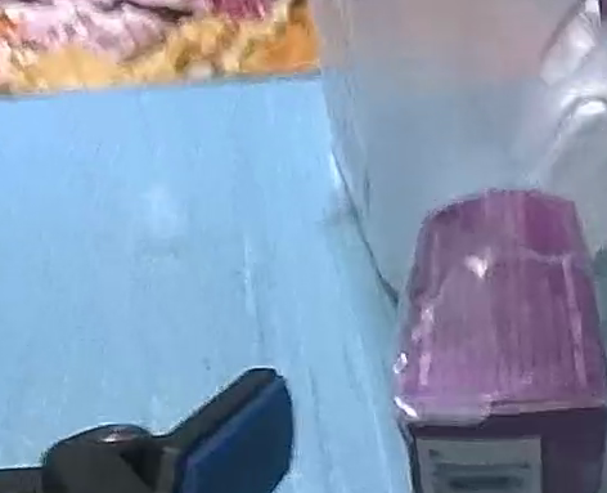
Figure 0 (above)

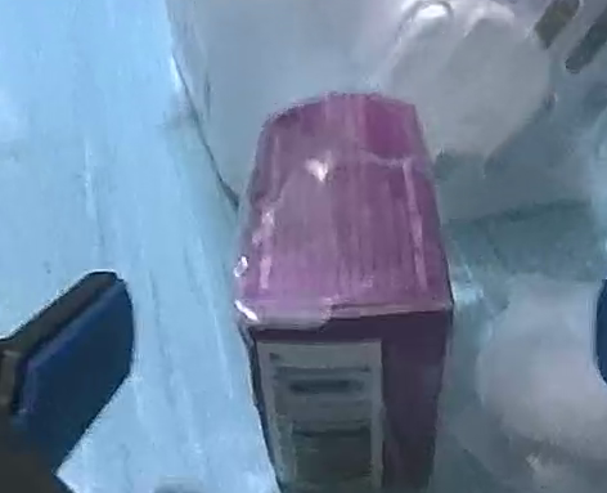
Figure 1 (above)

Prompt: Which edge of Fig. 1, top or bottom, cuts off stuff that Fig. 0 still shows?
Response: Top.

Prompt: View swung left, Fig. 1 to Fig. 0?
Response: Yes.

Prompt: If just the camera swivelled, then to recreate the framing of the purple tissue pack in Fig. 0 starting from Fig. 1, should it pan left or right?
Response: Left.

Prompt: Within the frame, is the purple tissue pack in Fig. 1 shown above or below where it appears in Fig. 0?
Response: Above.

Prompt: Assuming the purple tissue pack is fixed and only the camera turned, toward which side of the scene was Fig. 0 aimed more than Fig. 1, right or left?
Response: Left.

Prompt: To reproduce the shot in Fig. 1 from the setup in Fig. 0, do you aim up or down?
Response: Down.

